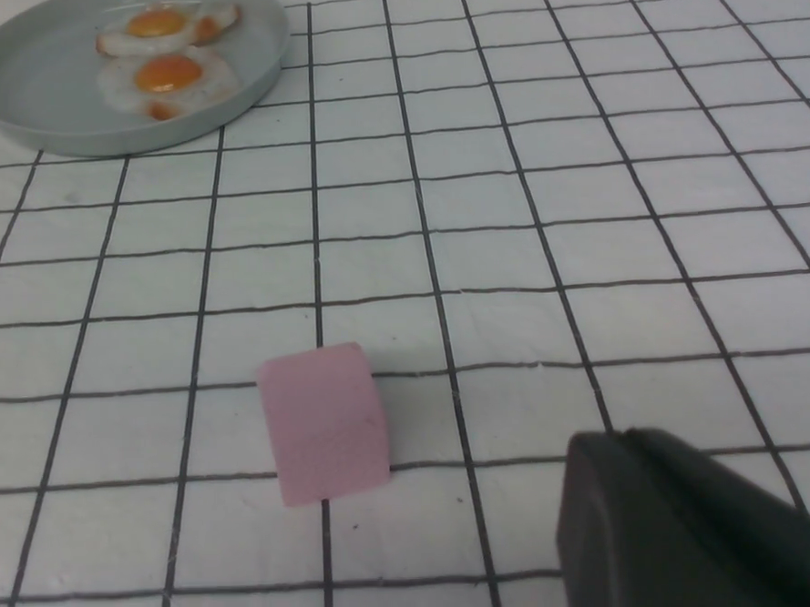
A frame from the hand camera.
The distance between the lens and the pink cube seen at x=317, y=389 is twenty-six centimetres.
The physical width of the pink cube seen at x=317, y=389 comes out to four centimetres.
